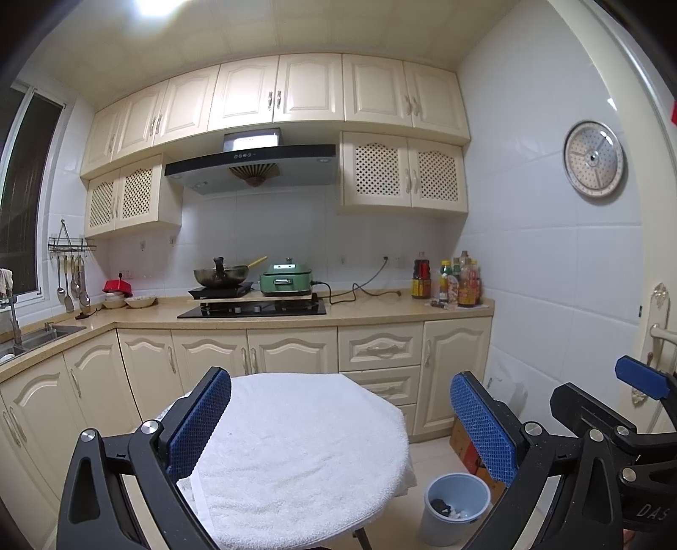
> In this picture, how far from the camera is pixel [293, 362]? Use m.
1.2 meters
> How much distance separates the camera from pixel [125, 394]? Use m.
1.1 meters
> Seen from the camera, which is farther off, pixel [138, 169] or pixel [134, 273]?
pixel [134, 273]
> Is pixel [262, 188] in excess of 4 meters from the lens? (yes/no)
no
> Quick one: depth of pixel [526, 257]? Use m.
0.9 meters
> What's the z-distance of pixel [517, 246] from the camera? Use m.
1.0 meters
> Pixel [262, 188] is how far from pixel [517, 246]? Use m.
1.5 meters
